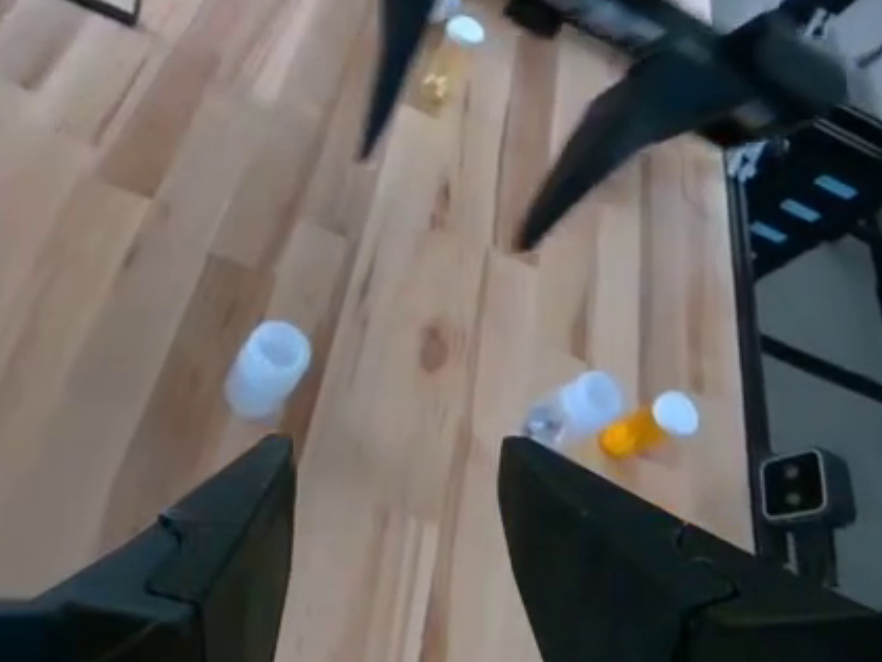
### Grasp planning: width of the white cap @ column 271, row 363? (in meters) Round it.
The white cap @ column 271, row 363: about 0.03m.

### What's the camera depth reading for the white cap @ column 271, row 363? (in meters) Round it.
Depth: 0.34m.

